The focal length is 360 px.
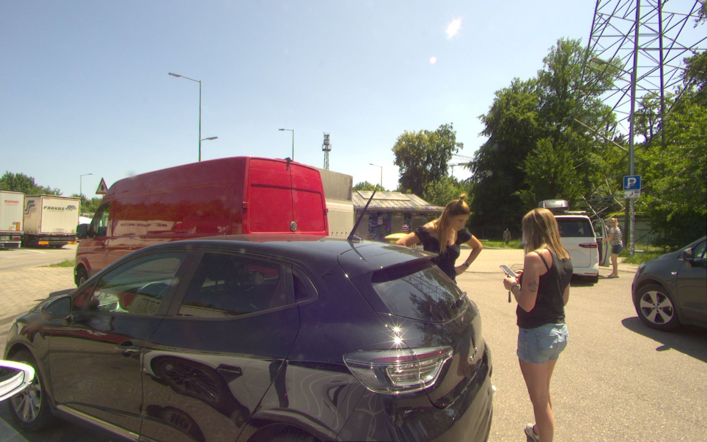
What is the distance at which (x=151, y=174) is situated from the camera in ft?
21.6

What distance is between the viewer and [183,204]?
18.8 ft

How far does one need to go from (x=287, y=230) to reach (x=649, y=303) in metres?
5.59

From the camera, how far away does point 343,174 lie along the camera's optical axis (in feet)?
30.4

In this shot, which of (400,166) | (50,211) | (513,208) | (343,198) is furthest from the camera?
(400,166)

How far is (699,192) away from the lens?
13437 mm

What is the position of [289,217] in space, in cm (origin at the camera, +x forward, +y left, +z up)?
(546, 97, 14)

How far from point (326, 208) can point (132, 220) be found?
12.1 ft

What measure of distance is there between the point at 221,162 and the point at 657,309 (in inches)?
267

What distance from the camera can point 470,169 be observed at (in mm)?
52856

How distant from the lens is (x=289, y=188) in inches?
217

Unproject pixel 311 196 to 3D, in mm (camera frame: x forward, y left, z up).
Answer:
(5922, 698, 496)

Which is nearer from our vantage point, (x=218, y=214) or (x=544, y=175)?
(x=218, y=214)

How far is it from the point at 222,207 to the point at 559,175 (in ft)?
106

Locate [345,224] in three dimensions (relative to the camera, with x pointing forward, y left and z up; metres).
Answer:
(9.30, 0.21, 0.07)

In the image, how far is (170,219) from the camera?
5886 mm

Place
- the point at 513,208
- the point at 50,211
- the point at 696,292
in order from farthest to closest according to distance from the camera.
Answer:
the point at 513,208 > the point at 50,211 > the point at 696,292

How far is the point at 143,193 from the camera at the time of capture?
657 cm

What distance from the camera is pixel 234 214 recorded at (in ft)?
16.2

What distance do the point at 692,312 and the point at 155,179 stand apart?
8.29 meters

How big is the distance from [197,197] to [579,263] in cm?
506

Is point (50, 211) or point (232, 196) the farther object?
point (50, 211)
